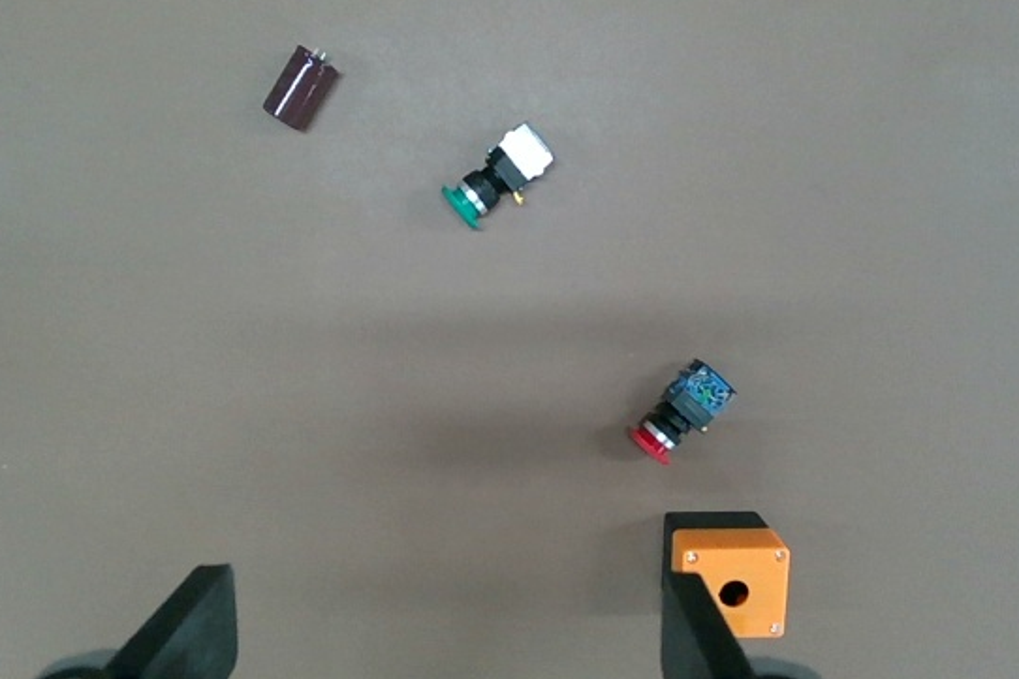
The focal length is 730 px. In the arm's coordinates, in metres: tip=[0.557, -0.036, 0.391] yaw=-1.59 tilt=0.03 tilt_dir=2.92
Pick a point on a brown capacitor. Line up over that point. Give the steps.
Brown capacitor: pixel (307, 78)
Going straight down, the gripper lands at: (486, 325)
Offset right in the picture ≈ -0.120 m
Offset up in the picture ≈ 0.178 m
Picture right, in the arm's axes = (cos(yaw), sin(yaw)) = (cos(-1.59), sin(-1.59)) = (-0.019, -1.000)
Picture up, in the arm's axes = (-sin(yaw), cos(yaw)) = (1.000, -0.019)
Move = offset right × picture right + offset up × picture up = -0.120 × (-0.019, -1.000) + 0.178 × (1.000, -0.019) = (0.180, 0.117) m
Goal = tip + move = (0.557, -0.036) + (0.180, 0.117) = (0.737, 0.081) m
Length of the move = √(0.180² + 0.117²) = 0.215 m
Already lined up (within 0.02 m)? 0.215 ≥ 0.02, so no
